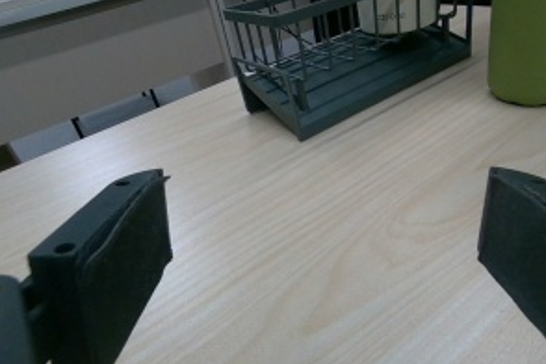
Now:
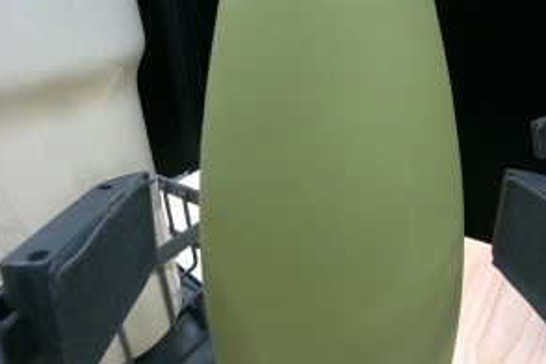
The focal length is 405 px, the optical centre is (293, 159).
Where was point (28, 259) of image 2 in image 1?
on the gripper
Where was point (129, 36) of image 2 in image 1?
out of view
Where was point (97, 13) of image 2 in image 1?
out of view
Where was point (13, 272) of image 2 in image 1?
on the gripper
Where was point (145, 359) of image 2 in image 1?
[413, 50]
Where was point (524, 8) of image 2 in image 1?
out of view
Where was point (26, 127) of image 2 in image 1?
out of view
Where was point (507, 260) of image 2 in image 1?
on the gripper
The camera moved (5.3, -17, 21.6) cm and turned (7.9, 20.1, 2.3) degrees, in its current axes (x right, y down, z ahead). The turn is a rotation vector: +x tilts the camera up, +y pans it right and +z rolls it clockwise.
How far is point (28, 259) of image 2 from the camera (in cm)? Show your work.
In image 1: it moves with the camera, so can't triangulate
Depth ≈ 6.2 cm
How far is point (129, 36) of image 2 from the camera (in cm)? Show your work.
In image 1: out of view, so can't triangulate
Depth ≈ 15.5 cm
